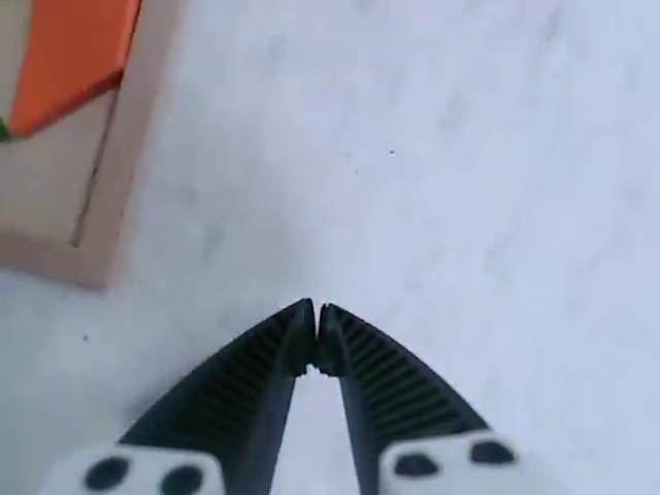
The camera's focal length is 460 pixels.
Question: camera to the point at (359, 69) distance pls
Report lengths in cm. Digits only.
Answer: 14.2

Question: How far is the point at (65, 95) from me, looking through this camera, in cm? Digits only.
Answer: 12.7

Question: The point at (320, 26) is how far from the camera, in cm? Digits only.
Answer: 14.1

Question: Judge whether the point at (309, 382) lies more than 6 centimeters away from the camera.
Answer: yes

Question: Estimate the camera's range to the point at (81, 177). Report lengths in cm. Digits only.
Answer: 13.6

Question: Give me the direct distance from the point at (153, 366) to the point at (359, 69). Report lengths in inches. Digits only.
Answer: 4.3

